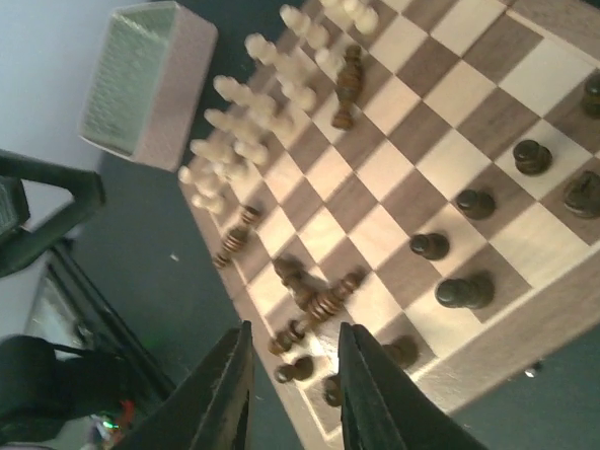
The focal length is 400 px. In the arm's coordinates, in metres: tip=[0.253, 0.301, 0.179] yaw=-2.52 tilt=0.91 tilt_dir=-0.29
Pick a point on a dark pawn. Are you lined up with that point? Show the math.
Dark pawn: at (532, 156)
Where the gripper would land if it went straight down: (469, 317)
Offset right in the picture: about 0.040 m
Offset up in the picture: about 0.072 m
Picture right, in the arm's axes = (cos(yaw), sin(yaw)) = (cos(-2.52), sin(-2.52)) = (-0.813, -0.582)
Picture up, in the arm's axes = (-sin(yaw), cos(yaw)) = (0.582, -0.813)
Move = offset right * picture right + offset up * picture up = 0.040 * (-0.813, -0.582) + 0.072 * (0.582, -0.813) = (0.009, -0.082) m
Target = tip + move = (0.253, 0.301) + (0.009, -0.082) = (0.262, 0.219) m
Distance to move = sqrt(0.009^2 + (-0.082)^2) = 0.082 m
Lined up (within 0.02 m)? 0.082 >= 0.02, so no
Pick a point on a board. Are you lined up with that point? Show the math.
Board: at (473, 72)
Where the gripper would land if it went straight down: (469, 317)
Offset right in the picture: about 0.016 m
Offset up in the picture: about 0.135 m
Picture right, in the arm's axes = (cos(yaw), sin(yaw)) = (cos(-2.52), sin(-2.52)) = (-0.813, -0.582)
Picture up, in the arm's axes = (-sin(yaw), cos(yaw)) = (0.582, -0.813)
Move = offset right * picture right + offset up * picture up = 0.016 * (-0.813, -0.582) + 0.135 * (0.582, -0.813) = (0.066, -0.119) m
Target = tip + move = (0.253, 0.301) + (0.066, -0.119) = (0.319, 0.182) m
Distance to move = sqrt(0.066^2 + (-0.119)^2) = 0.136 m
Lined up (within 0.02 m)? 0.136 >= 0.02, so no
